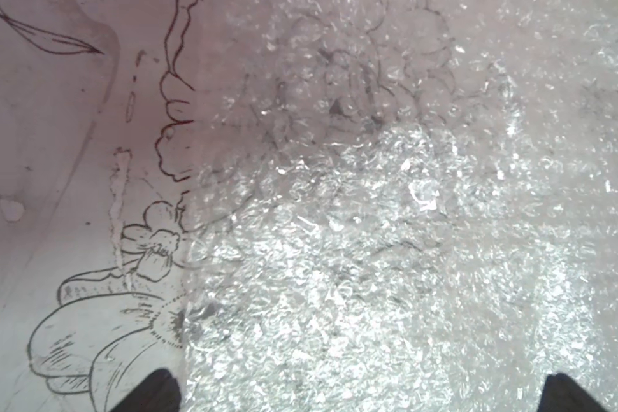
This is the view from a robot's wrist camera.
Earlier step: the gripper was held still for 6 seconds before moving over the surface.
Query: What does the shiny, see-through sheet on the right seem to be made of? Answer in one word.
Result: Plastic
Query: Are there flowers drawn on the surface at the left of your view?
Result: Yes, there are flowers drawn in dark outlines on the left.
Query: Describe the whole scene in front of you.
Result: A pale surface decorated with dark line drawings of flowers fills the view. A shiny, translucent sheet of bubble wrap covers most of it, leaving the left side bare. Dark gripper tips show at the bottom left and bottom right.
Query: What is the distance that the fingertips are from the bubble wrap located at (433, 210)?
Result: approximately 87 millimeters
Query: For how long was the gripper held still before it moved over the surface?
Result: The gripper was held still for 6 seconds.
